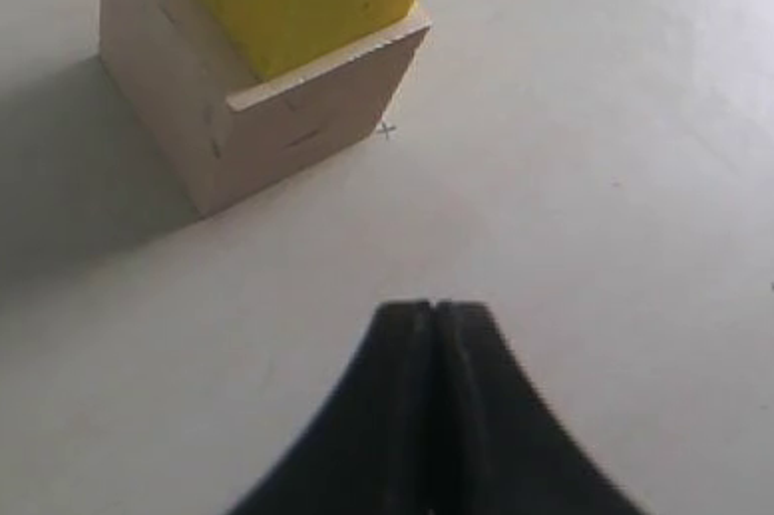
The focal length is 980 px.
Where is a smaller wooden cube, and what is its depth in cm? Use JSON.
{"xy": [233, 134], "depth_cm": 30.7}
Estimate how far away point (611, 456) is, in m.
0.36
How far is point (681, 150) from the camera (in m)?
0.45
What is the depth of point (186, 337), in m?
0.34
